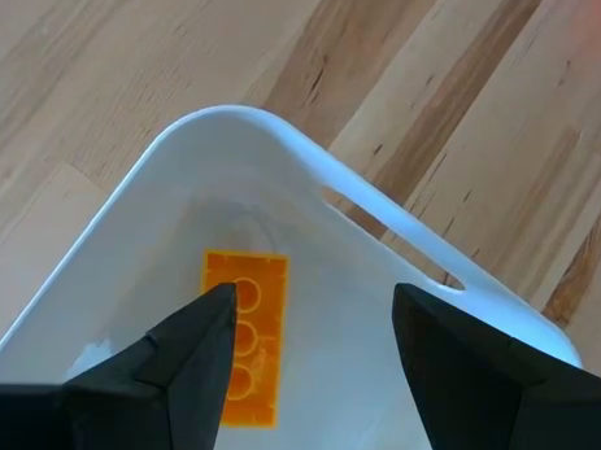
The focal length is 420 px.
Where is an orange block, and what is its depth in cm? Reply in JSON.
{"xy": [256, 272], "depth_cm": 15.5}
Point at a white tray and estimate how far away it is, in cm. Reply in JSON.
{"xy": [226, 180], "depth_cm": 18.7}
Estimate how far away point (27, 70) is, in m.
0.175
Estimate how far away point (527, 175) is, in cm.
20.9
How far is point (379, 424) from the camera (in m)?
0.191
